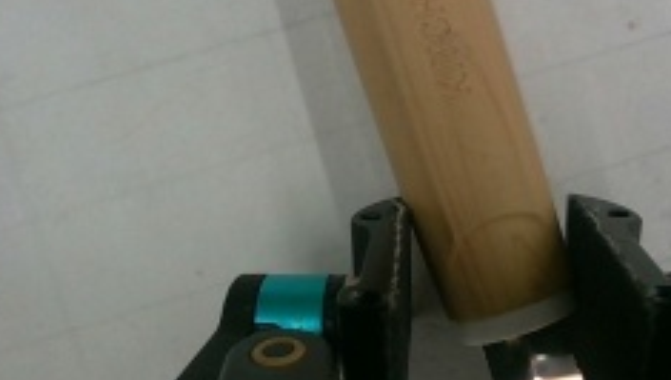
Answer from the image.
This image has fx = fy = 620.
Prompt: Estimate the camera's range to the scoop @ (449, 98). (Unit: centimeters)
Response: Its depth is about 9.0 cm.

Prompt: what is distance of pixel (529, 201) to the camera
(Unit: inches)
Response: Roughly 3.2 in from the viewpoint.

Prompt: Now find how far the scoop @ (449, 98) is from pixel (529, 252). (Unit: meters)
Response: 0.025 m

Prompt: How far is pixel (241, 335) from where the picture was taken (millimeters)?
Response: Looks like 72 mm.

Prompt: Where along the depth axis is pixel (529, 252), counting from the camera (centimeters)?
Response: Around 8.1 cm.

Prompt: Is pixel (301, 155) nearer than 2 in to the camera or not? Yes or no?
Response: no

